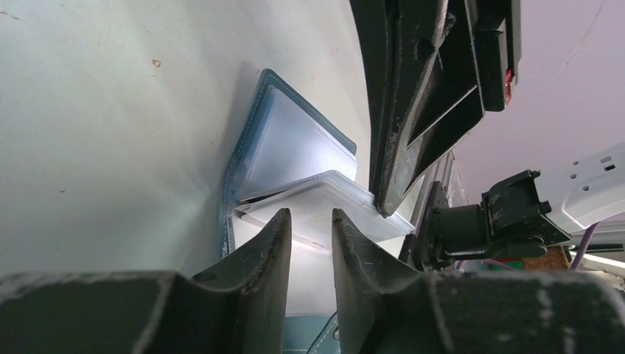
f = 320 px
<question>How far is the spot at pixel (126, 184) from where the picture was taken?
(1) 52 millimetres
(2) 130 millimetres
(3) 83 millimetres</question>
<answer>(2) 130 millimetres</answer>
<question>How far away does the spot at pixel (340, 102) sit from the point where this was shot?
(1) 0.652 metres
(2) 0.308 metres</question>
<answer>(2) 0.308 metres</answer>
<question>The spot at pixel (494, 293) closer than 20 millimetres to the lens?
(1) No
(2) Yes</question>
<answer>(1) No</answer>
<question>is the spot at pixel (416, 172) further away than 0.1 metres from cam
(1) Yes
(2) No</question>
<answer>(1) Yes</answer>
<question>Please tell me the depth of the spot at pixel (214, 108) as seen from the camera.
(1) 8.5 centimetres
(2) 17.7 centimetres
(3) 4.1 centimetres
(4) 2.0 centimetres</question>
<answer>(2) 17.7 centimetres</answer>
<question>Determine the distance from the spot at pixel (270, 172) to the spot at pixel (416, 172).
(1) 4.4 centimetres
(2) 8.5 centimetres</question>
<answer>(2) 8.5 centimetres</answer>
